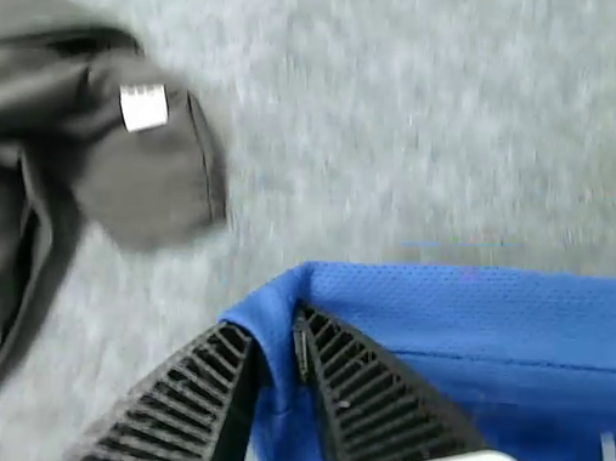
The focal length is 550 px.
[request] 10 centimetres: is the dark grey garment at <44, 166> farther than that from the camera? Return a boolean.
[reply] true
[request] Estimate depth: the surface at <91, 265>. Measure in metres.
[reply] 0.200 metres
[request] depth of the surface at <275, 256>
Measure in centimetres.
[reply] 19.5 centimetres
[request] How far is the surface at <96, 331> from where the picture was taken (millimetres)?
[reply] 195 millimetres
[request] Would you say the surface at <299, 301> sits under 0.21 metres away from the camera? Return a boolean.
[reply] true
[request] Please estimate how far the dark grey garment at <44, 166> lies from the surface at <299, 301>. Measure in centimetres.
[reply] 12.2 centimetres
